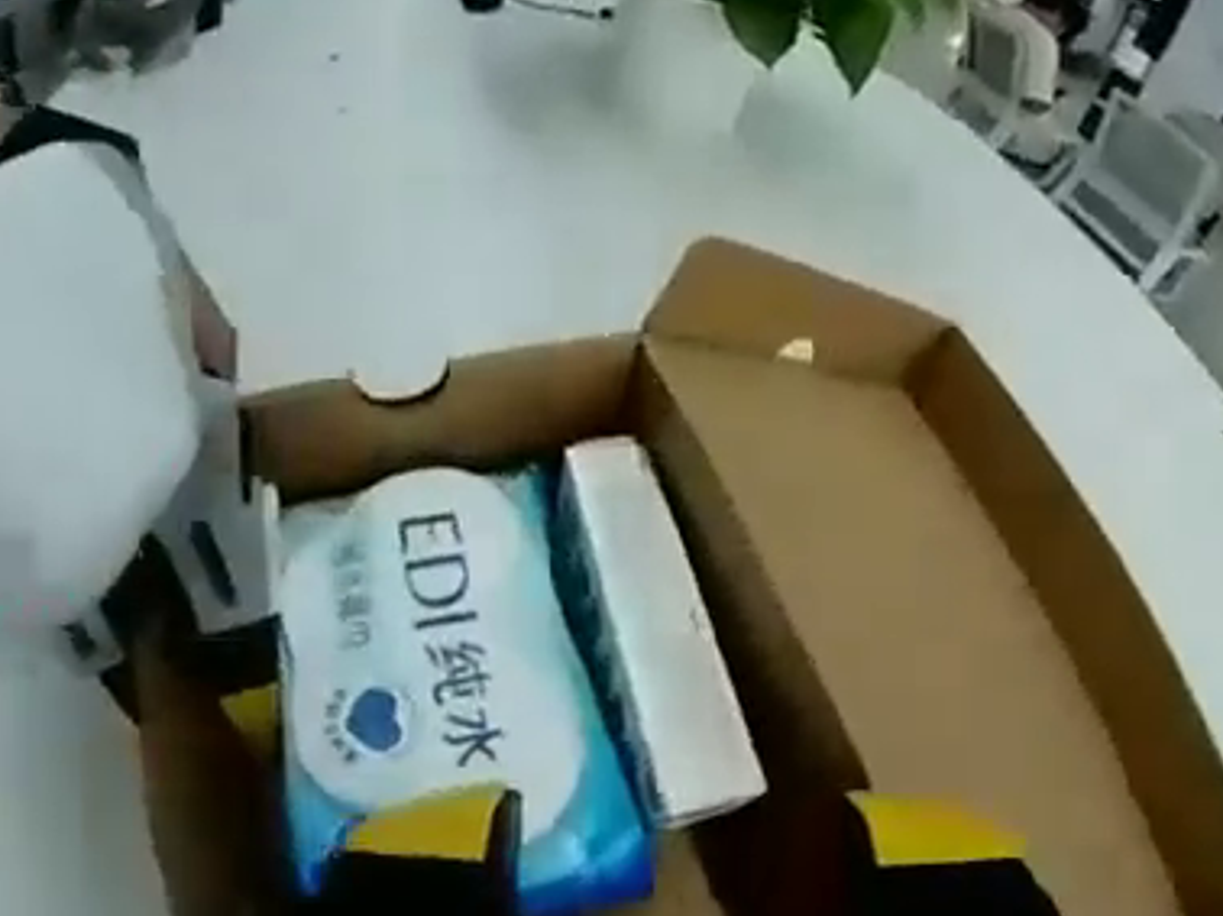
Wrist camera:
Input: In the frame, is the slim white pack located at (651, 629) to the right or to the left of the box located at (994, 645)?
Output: left
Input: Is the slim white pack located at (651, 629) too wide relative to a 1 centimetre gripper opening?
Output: yes
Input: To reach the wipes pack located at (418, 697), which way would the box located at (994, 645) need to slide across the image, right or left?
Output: left
